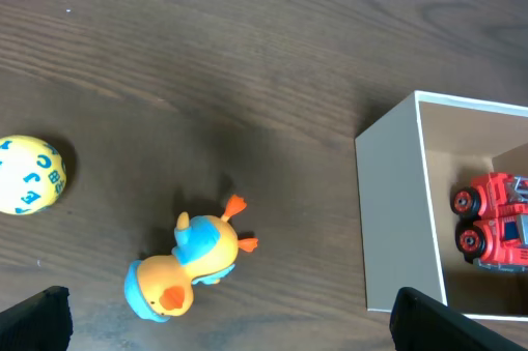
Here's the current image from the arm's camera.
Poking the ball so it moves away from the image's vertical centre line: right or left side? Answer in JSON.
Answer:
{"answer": "right"}
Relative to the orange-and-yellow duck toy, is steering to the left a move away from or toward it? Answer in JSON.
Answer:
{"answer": "toward"}
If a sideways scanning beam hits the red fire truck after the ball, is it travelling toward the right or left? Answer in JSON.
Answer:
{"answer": "right"}
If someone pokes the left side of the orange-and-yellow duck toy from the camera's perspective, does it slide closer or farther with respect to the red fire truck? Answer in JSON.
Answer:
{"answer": "closer"}
